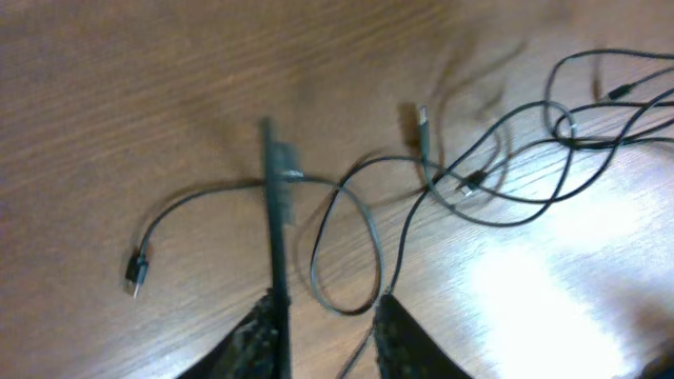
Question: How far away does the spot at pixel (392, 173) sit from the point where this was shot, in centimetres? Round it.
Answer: 30 cm

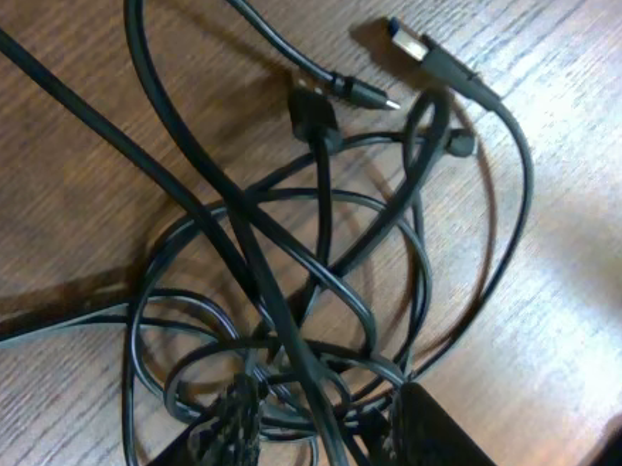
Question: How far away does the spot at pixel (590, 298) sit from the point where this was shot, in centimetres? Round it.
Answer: 26 cm

